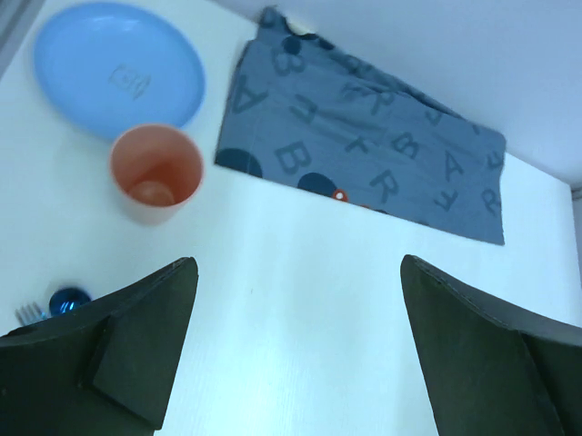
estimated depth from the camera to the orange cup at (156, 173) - 43.5 centimeters.
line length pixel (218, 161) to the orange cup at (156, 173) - 9.0 centimeters.
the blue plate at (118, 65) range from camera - 47.1 centimeters.
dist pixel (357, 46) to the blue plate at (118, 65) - 37.8 centimeters.
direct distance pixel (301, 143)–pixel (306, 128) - 2.9 centimeters.
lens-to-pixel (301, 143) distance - 56.1 centimeters.
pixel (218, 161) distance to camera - 49.4 centimeters.
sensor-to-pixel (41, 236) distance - 38.7 centimeters.
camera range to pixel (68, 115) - 42.4 centimeters.
